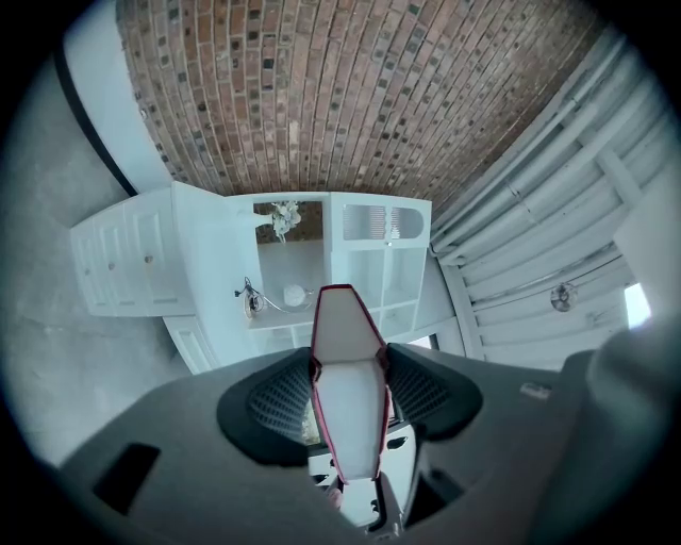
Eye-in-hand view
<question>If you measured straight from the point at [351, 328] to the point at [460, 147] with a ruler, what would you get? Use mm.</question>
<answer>1306 mm</answer>
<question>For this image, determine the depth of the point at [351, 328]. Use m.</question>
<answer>0.109 m</answer>
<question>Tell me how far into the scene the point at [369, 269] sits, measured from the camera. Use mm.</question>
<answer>1141 mm</answer>
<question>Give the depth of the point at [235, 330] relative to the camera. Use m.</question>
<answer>0.660 m</answer>
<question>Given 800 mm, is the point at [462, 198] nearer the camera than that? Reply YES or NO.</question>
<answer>NO</answer>
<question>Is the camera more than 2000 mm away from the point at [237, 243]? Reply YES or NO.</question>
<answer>NO</answer>
